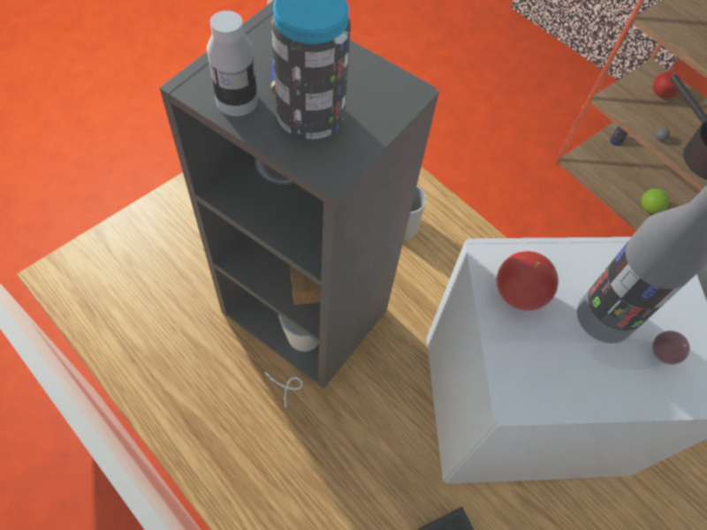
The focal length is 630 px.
the jar at [310, 64] depth estimate = 57.1 cm
the ball at [671, 347] camera depth = 77.4 cm
camera-to-bottle at [231, 64] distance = 61.4 cm
the spot at pixel [513, 232] distance from viewpoint = 208.8 cm
the ball at [671, 347] ↔ the spot at pixel [359, 323] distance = 47.1 cm
further back: the spot at pixel [291, 21] or the spot at pixel [422, 67] = The spot at pixel [422, 67]
farther target (the spot at pixel [359, 323], the spot at pixel [203, 19]) = The spot at pixel [203, 19]
estimated depth of the spot at pixel [589, 469] = 100.1 cm
